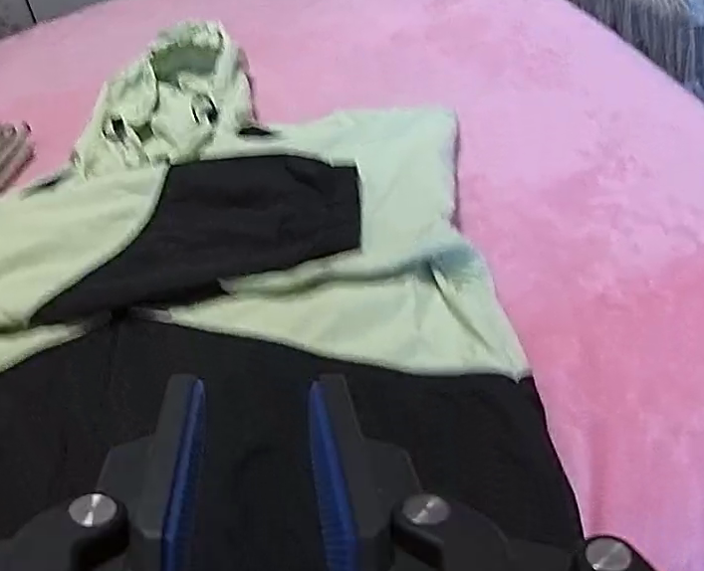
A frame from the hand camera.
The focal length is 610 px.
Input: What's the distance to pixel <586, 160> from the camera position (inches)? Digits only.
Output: 19
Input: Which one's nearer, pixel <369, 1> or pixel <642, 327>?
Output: pixel <642, 327>
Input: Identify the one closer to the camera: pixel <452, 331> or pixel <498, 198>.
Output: pixel <452, 331>
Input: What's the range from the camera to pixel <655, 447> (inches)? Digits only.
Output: 11
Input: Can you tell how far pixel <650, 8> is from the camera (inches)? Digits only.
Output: 47
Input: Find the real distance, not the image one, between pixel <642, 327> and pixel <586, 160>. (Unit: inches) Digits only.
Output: 7
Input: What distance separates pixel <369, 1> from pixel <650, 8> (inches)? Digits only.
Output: 29
